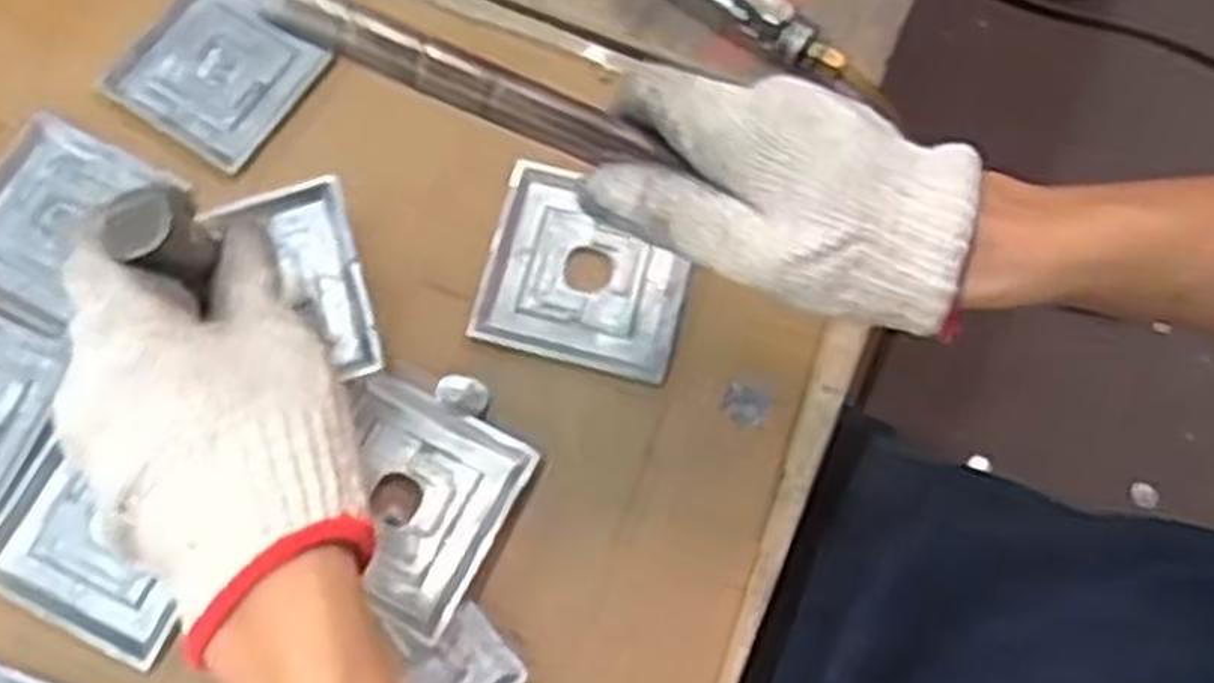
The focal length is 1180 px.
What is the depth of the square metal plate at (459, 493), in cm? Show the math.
Endpoints: (418, 386), (418, 644)
True span ≈ 10.9 cm
Apparent span = 644 - 386 = 258 px
Distance from the camera = focal length · true span / apparent span = 1180 · 10.9 / 258 = 49.9 cm
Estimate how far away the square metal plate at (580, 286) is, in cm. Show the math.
Endpoints: (490, 244), (687, 296)
True span ≈ 9.4 cm
Apparent span = √((687 - 490)² + (296 - 244)²) = 204 px
Distance from the camera = focal length · true span / apparent span = 1180 · 9.4 / 204 = 54.4 cm
